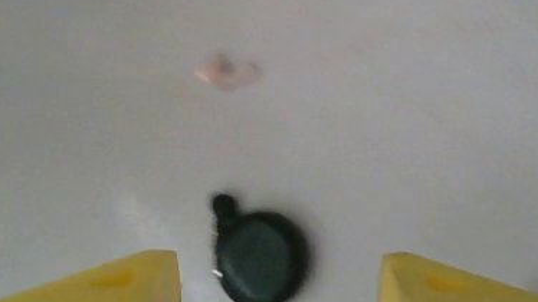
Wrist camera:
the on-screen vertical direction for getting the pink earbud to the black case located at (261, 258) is down
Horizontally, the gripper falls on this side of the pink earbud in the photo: right
